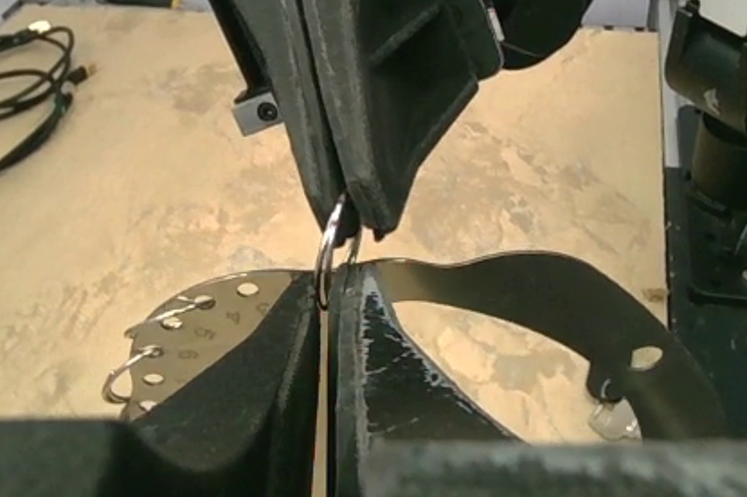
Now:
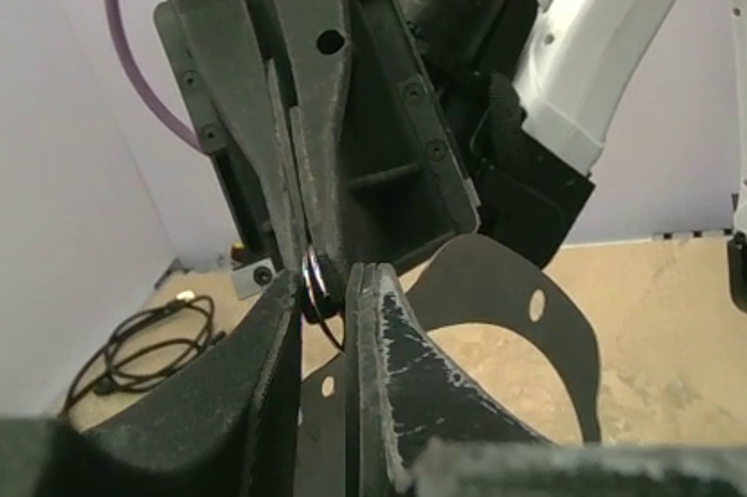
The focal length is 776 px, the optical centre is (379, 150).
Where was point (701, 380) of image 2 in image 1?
[601, 165]
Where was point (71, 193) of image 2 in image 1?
out of view
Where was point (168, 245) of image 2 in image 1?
out of view
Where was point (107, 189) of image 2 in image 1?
out of view
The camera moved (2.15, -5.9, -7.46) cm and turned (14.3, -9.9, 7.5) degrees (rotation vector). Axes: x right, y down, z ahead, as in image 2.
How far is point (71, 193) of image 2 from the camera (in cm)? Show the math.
Match in image 1: out of view, so can't triangulate
Depth ≈ 94.5 cm
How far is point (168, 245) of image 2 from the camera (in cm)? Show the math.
Match in image 1: out of view, so can't triangulate
Depth ≈ 109.7 cm
